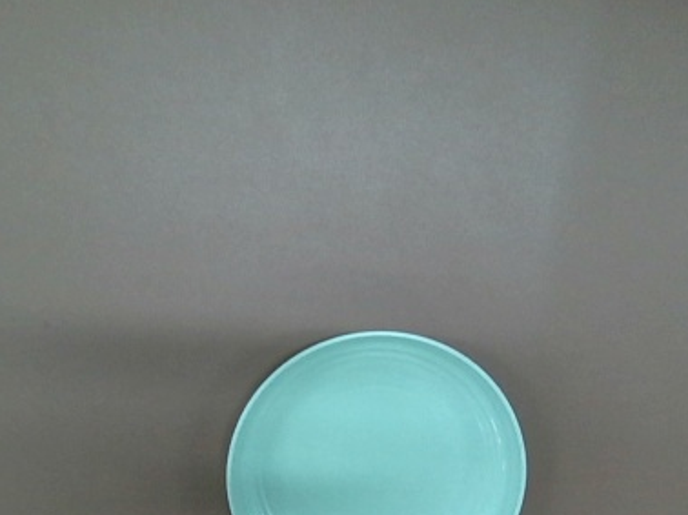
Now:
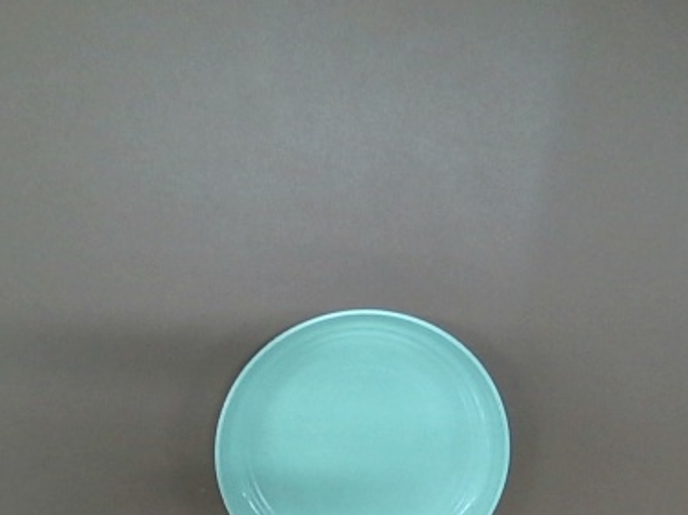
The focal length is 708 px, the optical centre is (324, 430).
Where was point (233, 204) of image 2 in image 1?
[246, 224]
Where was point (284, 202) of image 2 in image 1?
[298, 222]
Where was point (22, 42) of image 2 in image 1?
[33, 60]
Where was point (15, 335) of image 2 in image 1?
[24, 355]
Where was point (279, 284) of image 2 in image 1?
[292, 305]
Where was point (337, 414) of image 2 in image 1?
[350, 436]
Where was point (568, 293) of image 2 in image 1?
[586, 314]
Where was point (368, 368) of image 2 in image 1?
[382, 390]
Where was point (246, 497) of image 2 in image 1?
out of view
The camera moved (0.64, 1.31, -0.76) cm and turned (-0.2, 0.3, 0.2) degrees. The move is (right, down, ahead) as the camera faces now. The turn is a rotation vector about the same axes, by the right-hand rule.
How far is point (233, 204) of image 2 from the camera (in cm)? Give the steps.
In image 1: (246, 224)
Lens distortion: small
Without the rotation = (246, 224) rotated by (0.2, -0.3, -0.2) degrees = (241, 221)
Shift in y = 221 - 204 = 17 px
Pixels from centre = 221 - 430 = -209 px
Depth = (focal length * move down - pixels from centre * move ahead) / shift = (708 * 1.31 - (-209) * (-0.76)) / 17 = (927.48 - 158.84) / 17 = 768.64 / 17 = 45.2 cm
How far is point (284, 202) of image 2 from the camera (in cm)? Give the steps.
In image 1: (298, 222)
Lens distortion: small
Without the rotation = (298, 222) rotated by (0.2, -0.3, -0.2) degrees = (294, 219)
Shift in y = 219 - 202 = 17 px
Pixels from centre = 219 - 430 = -211 px
Depth = (focal length * move down - pixels from centre * move ahead) / shift = (708 * 1.31 - (-211) * (-0.76)) / 17 = (927.48 - 160.36) / 17 = 767.12 / 17 = 45.1 cm
